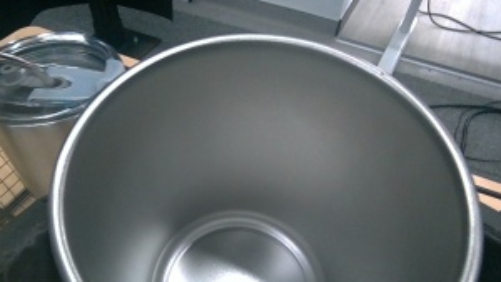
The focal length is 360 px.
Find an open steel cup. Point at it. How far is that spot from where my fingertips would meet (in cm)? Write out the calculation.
Where the fingertips would meet: at (248, 209), depth ≈ 11.2 cm
Open steel cup: at (258, 216), depth ≈ 11.7 cm
Forward = object depth − fingertip depth = 11.7 − 11.2 = 0.5 cm
Right of the fingertips ≈ 0.4 cm
Down from the fingertips ≈ 0.3 cm
Distance = √(forward² + right² + down²) = √(0.5² + 0.4² + 0.3²) = 0.7 cm
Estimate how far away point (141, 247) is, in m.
0.099
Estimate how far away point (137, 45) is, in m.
1.585
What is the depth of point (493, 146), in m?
1.260
